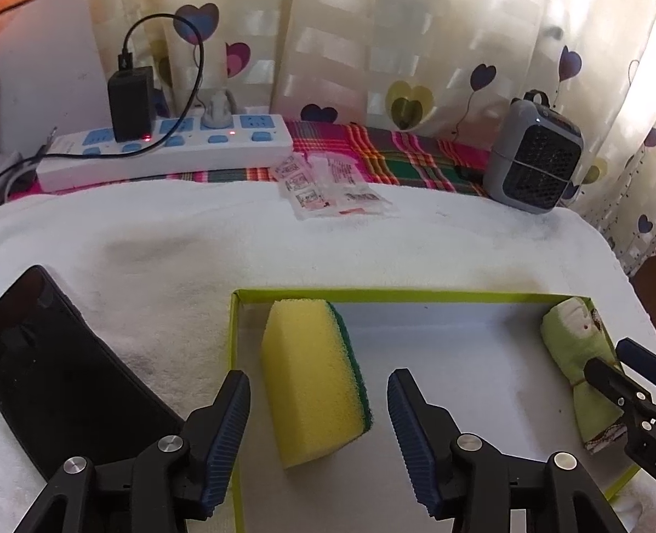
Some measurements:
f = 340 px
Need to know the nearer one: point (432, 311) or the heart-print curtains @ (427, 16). Point (432, 311)
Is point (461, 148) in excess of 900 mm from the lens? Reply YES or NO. NO
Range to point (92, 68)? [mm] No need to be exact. 262 mm
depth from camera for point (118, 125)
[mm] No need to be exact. 246 mm
